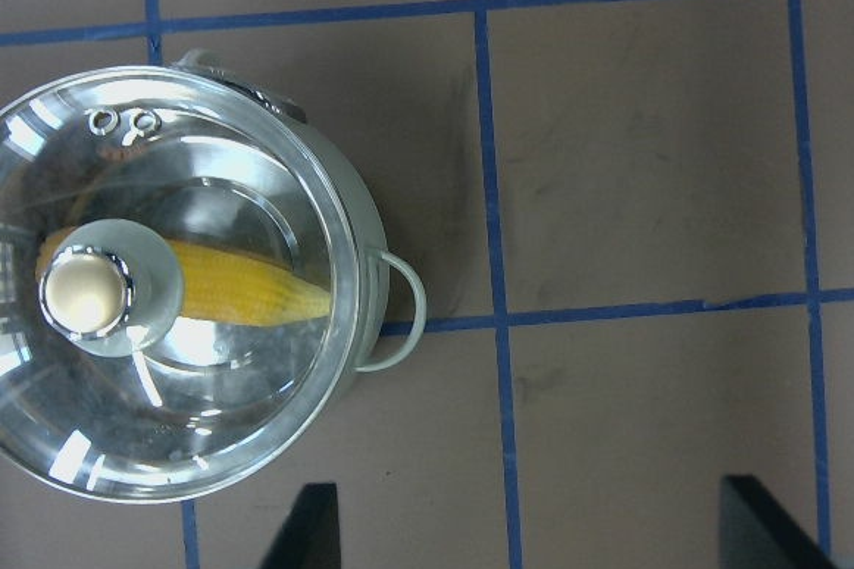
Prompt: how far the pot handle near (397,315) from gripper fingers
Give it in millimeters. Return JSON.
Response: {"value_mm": 347}

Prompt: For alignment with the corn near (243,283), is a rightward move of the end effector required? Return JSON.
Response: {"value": false}

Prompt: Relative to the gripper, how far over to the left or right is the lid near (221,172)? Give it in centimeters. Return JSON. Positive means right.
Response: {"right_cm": -16.0}

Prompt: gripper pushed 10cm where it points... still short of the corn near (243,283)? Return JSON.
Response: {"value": true}

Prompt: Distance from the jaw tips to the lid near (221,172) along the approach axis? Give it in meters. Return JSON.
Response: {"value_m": 0.244}

